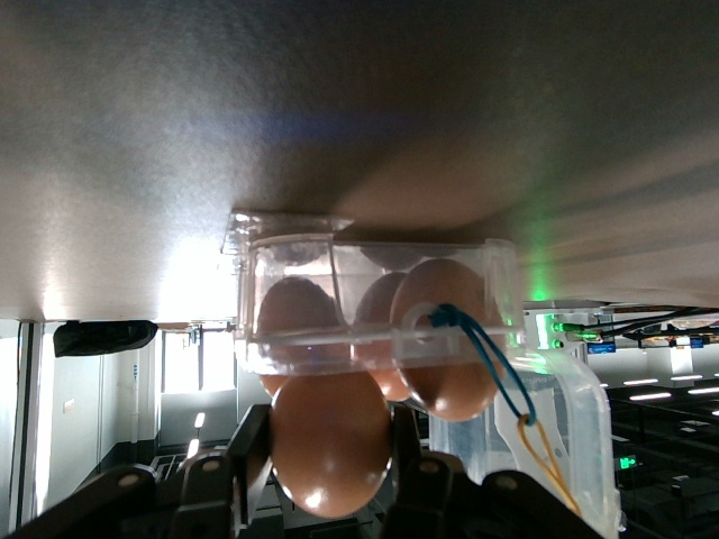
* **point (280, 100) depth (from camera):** 5 centimeters
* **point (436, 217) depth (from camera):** 11 centimeters
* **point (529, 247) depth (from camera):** 16 centimeters
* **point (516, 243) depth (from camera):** 15 centimeters
